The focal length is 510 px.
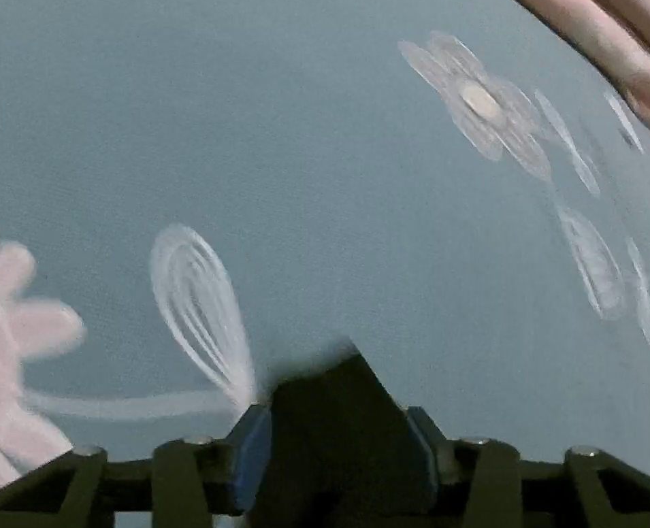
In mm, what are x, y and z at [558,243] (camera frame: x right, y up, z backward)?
(203, 21, -413)

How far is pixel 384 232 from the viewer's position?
0.300 meters

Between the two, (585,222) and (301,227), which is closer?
(301,227)

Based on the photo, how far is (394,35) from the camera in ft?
1.409

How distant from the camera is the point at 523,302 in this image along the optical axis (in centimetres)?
34.5

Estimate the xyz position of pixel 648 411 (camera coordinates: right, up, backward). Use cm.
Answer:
(30.1, -13.2, -38.9)

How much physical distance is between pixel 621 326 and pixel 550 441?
18.5 centimetres

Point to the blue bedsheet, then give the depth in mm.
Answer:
(139, 77), 257 mm

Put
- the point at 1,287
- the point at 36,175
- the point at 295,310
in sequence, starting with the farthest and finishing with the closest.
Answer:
the point at 295,310
the point at 36,175
the point at 1,287

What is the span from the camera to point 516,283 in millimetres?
351

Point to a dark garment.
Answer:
(344, 424)

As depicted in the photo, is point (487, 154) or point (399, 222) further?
point (487, 154)

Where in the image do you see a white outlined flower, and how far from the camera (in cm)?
(480, 101), 45.5 cm

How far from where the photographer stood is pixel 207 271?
22.8 cm

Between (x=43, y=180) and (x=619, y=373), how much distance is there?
1.445ft

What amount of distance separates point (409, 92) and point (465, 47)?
171mm

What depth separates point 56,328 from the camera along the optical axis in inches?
7.11

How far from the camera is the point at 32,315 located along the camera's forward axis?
0.580 ft

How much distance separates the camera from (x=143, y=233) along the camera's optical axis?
0.219 m

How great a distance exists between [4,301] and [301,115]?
0.676 ft
